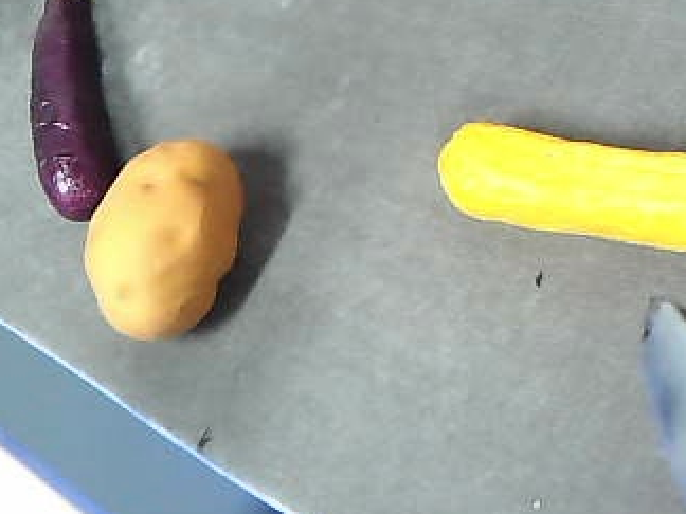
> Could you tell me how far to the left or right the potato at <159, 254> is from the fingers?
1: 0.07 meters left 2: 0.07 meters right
1: 0.07 meters left
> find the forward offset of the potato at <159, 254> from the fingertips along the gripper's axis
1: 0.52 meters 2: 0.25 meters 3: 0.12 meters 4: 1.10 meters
2: 0.25 meters
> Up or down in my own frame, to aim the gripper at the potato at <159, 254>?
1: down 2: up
1: down
